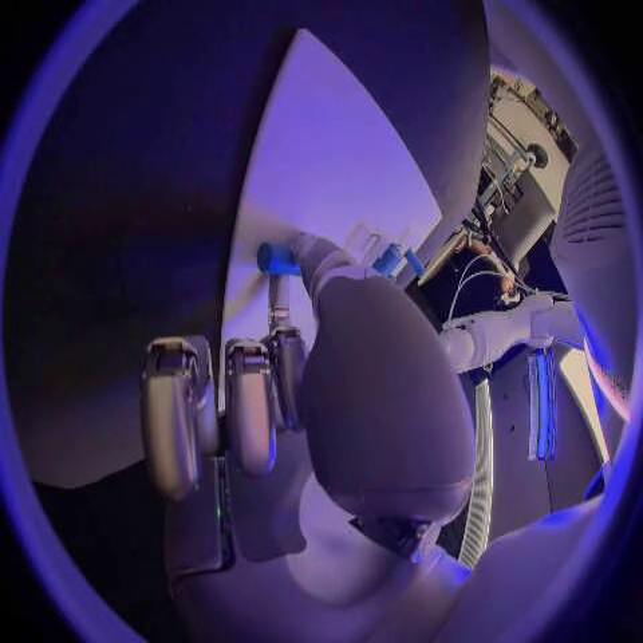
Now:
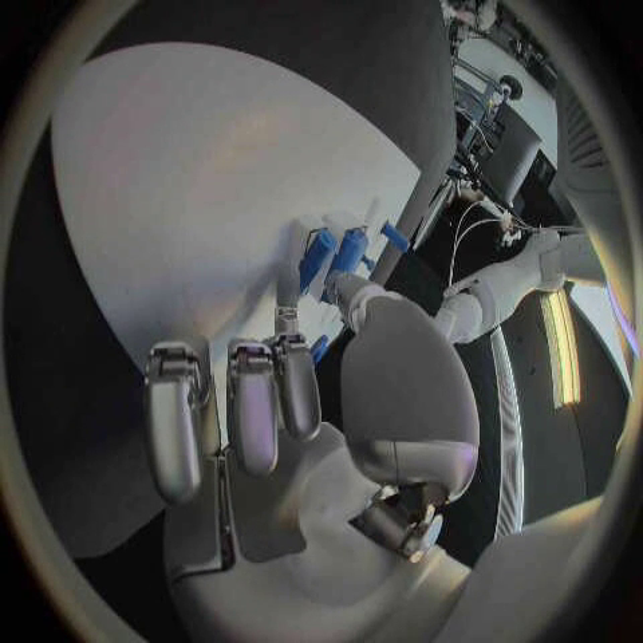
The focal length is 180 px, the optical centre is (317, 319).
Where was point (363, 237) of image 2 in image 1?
[397, 253]
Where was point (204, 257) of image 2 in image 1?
[311, 220]
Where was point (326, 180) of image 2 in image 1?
[386, 203]
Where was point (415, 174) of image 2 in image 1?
[437, 216]
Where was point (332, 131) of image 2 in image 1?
[401, 173]
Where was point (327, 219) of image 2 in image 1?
[379, 230]
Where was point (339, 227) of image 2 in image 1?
[387, 239]
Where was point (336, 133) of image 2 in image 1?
[402, 174]
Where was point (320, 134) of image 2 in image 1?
[394, 172]
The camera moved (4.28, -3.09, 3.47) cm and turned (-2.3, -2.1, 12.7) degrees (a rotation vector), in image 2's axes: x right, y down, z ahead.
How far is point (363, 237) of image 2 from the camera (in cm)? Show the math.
Same point in image 1: (397, 253)
Lens distortion: too large to triangulate
Estimated depth ≈ 14.2 cm
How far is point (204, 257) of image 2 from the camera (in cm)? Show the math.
Same point in image 1: (311, 220)
Lens distortion: too large to triangulate
Estimated depth ≈ 7.5 cm
